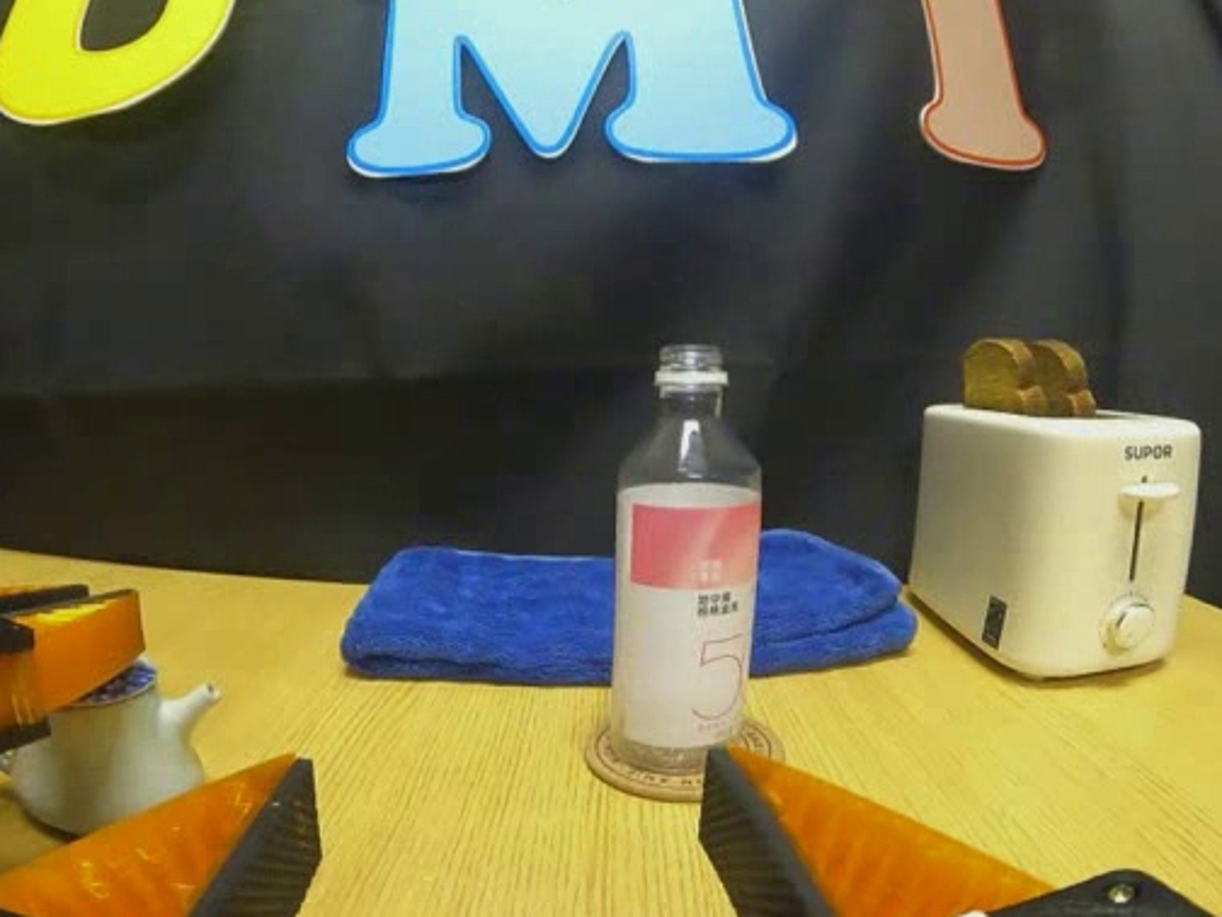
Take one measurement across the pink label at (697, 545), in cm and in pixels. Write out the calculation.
Physical size ≈ 4.8 cm
Edges: (628, 548), (756, 543)
Size in the image = √((756 − 628)² + (548 − 543)²) = 128 px
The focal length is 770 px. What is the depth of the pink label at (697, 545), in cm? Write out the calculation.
Distance = focal length × physical size ÷ size in the image = 770 × 4.8 ÷ 128 = 28.9 cm
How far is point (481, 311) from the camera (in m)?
0.55
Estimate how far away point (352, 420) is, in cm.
56.8
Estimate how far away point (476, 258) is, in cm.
54.7
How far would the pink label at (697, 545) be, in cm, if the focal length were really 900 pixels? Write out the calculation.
Distance = focal length × physical size ÷ size in the image = 900 × 4.8 ÷ 128 = 33.8 cm
